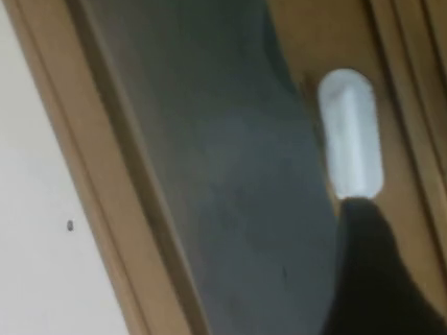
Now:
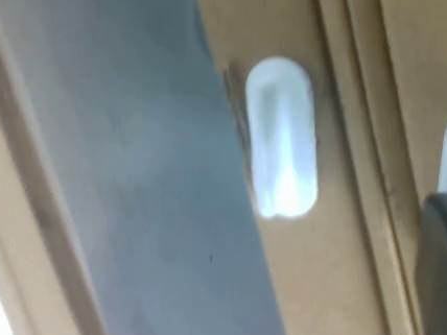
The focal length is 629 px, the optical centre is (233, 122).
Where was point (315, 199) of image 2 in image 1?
[381, 182]
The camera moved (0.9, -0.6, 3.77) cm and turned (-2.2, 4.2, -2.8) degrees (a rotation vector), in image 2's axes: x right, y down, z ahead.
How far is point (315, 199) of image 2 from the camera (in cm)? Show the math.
Same point in image 1: (381, 182)
Lens distortion: small
Without the rotation = (381, 182) rotated by (2.2, -4.2, 2.8) degrees = (330, 163)
Shift in y = 163 - 199 = -36 px
Pixels from centre = 163 - 122 = 41 px
Depth = (focal length * move down - pixels from centre * move ahead) / shift = (629 * (-0.6) - 41 * 3.77) / (-36) = (-377.4 - 154.57) / (-36) = -531.97 / (-36) = 14.8 cm
